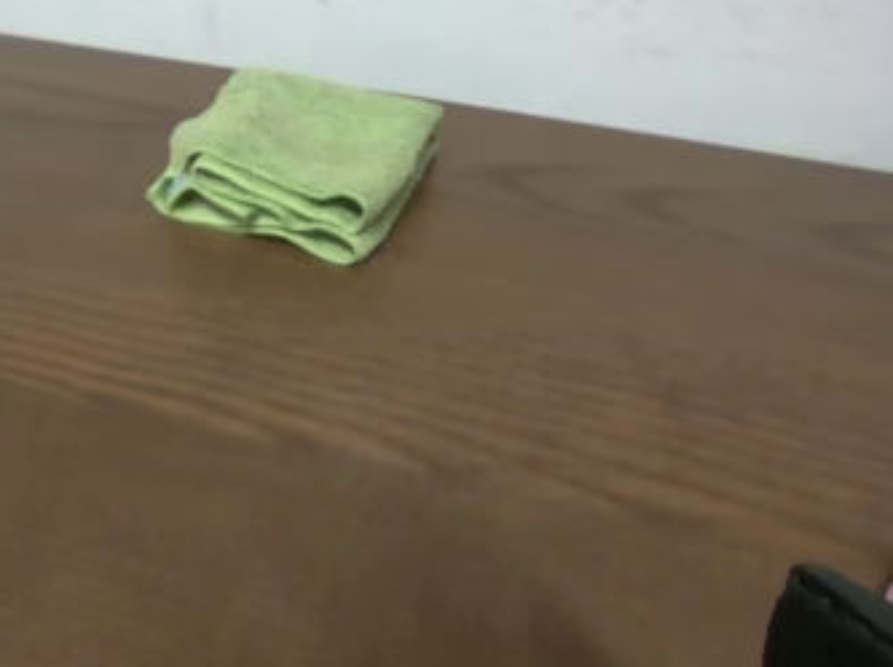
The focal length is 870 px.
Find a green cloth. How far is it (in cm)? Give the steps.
Position in the image: (307, 151)
Edge pixels: (177, 127), (410, 190)
Span in pixels = √((410 - 177)² + (190 - 127)²) = 241 px
Physical span ≈ 13.0 cm
Distance = focal length × physical span / span in pixels = 870 × 13.0 / 241 = 46.9 cm
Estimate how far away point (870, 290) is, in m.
0.455
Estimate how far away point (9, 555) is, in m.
0.285
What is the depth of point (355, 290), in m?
0.421
